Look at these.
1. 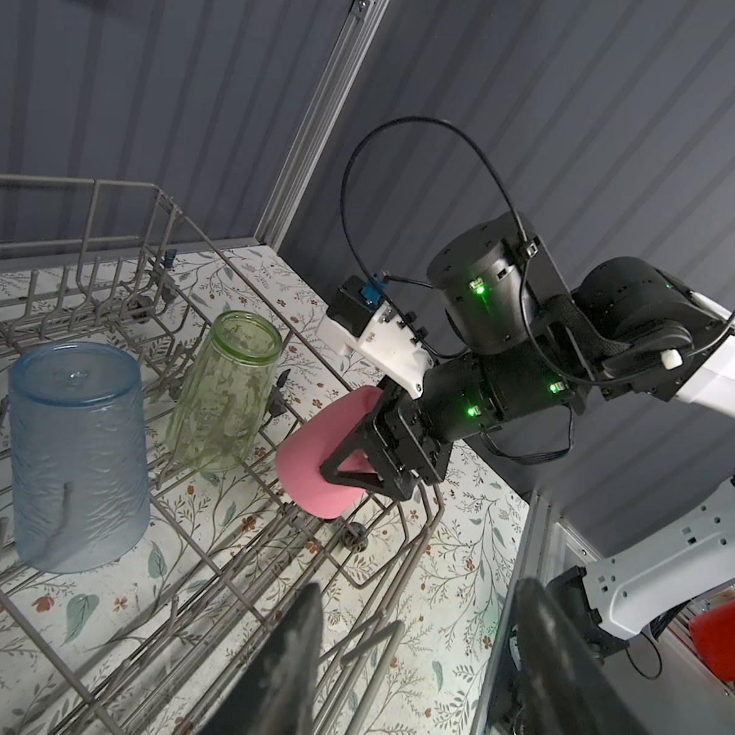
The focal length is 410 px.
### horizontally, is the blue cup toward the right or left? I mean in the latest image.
Left

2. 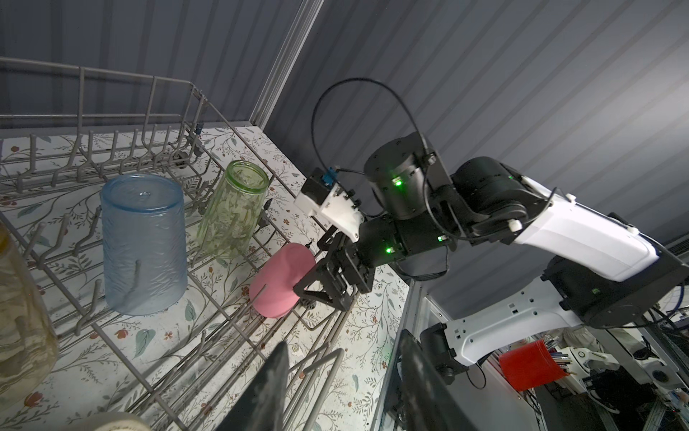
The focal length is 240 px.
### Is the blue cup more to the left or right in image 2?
Left

